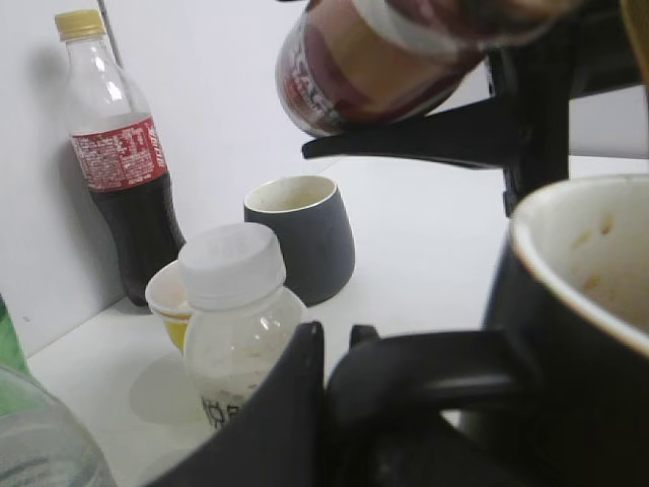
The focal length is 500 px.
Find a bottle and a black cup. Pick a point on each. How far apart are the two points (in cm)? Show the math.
Bottle: pixel (112, 129), depth ≈ 37.6 cm
Black cup: pixel (320, 212), depth ≈ 37.9 cm
Gap in the image plane ≈ 16.8 cm
Depth gap = 37.9 − 37.6 = 0.3 cm
Distance = √(gap in the image plane² + depth gap²) = √(16.8² + 0.3²) = 16.8 cm
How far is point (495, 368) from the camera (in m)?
0.071
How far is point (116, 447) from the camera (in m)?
0.298
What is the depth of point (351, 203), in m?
0.579
